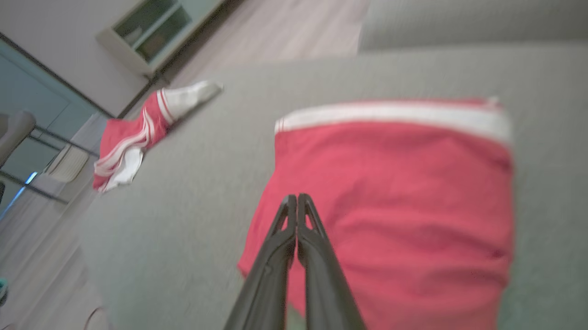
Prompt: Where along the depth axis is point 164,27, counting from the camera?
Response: 185.1 centimeters

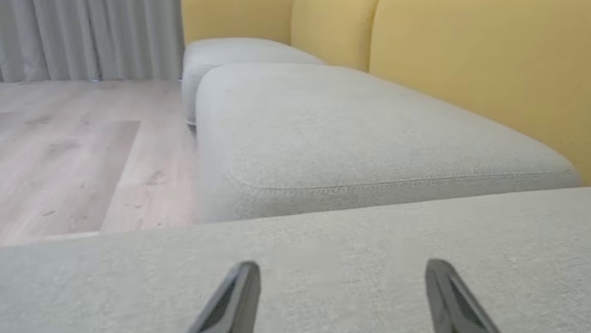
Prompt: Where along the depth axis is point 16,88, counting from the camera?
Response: 293.9 centimeters

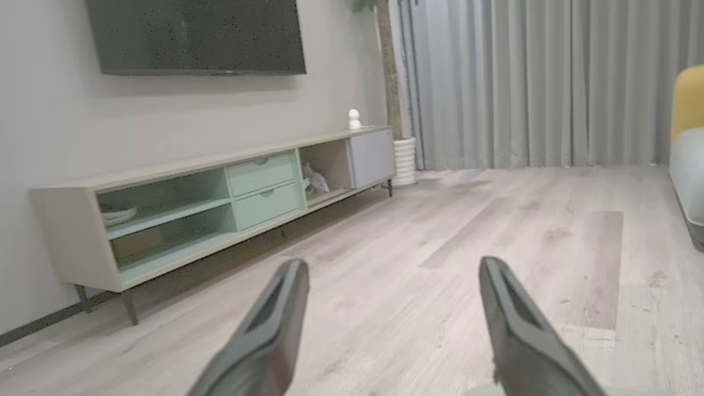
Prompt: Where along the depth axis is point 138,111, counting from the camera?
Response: 193.6 centimeters

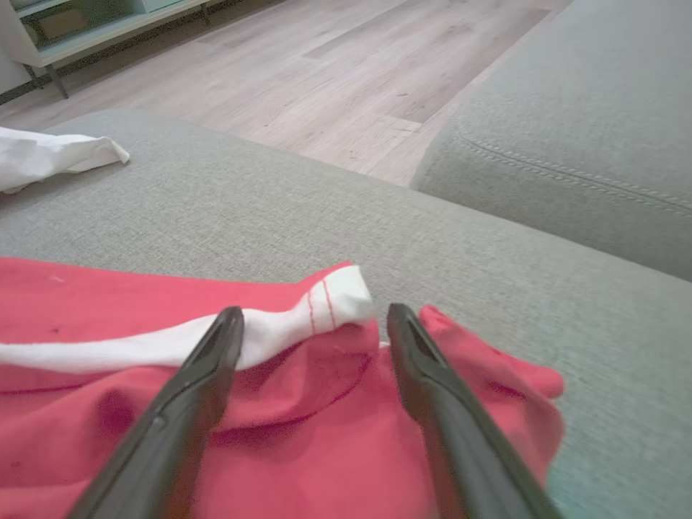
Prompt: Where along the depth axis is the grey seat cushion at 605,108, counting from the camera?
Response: 33.2 centimeters

